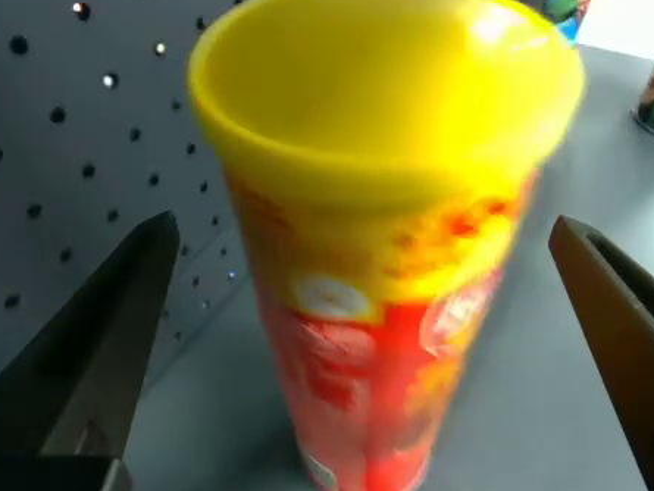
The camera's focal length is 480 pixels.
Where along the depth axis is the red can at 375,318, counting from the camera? 10.9cm from the camera.
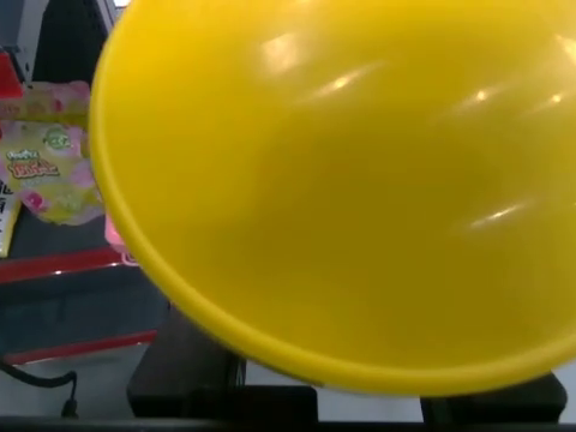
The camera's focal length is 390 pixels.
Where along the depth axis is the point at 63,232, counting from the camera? 72.0cm from the camera.
